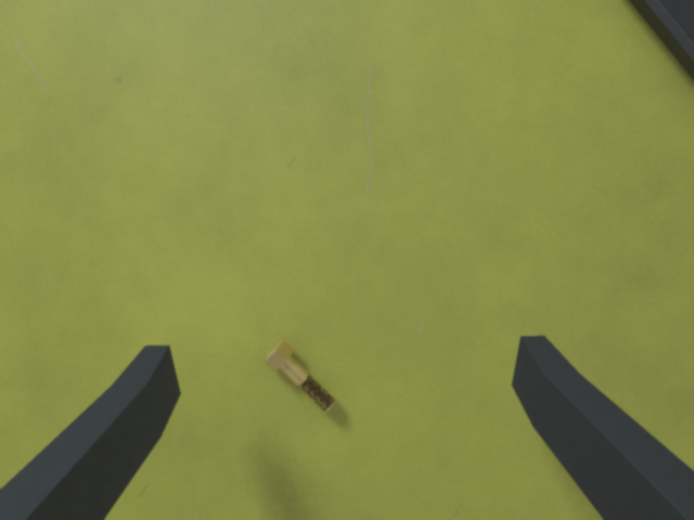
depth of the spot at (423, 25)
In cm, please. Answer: 14.2 cm
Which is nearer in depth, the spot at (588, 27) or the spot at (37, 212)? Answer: the spot at (588, 27)
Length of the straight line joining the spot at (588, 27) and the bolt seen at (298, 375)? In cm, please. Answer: 14.5 cm
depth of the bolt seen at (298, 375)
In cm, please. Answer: 14.9 cm
